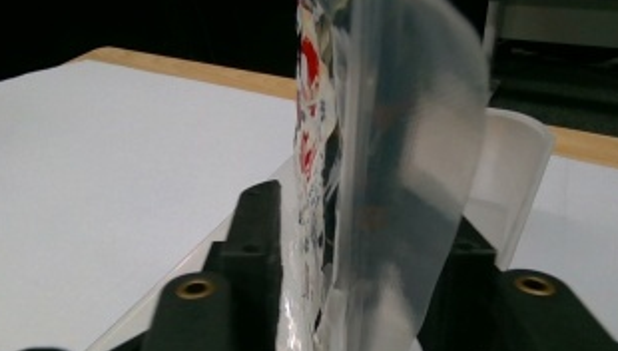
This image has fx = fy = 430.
Operator: For the surface at (x=66, y=68) and the surface at (x=589, y=196), which is farther from the camera?
Robot: The surface at (x=66, y=68)
Operator: Find the distance between the surface at (x=252, y=276) and the camera. (in cm) No need to be exact. Spell it out.
Robot: Seven centimetres
Operator: How do the surface at (x=124, y=70) and the surface at (x=216, y=316) compare, which is closer to the camera?
Robot: The surface at (x=216, y=316)
Operator: What's the distance to the surface at (x=174, y=110) from the camera position? (in cm) No need to be exact. Spell it out.
Robot: Forty-six centimetres
Operator: What is the Euclidean distance between the surface at (x=288, y=18) and the surface at (x=124, y=70)? (in cm) No need to be exact. Spell it out.
Robot: One hundred ten centimetres
Operator: how far away is the surface at (x=288, y=18) from the camera in this shot
(in cm) No need to be exact. Spell it out.
Robot: One hundred fifty-seven centimetres
Operator: Kindly provide the distance between the surface at (x=589, y=196) and the surface at (x=216, y=316). (in cm) No need to be exact. Spell it out.
Robot: Thirty-one centimetres
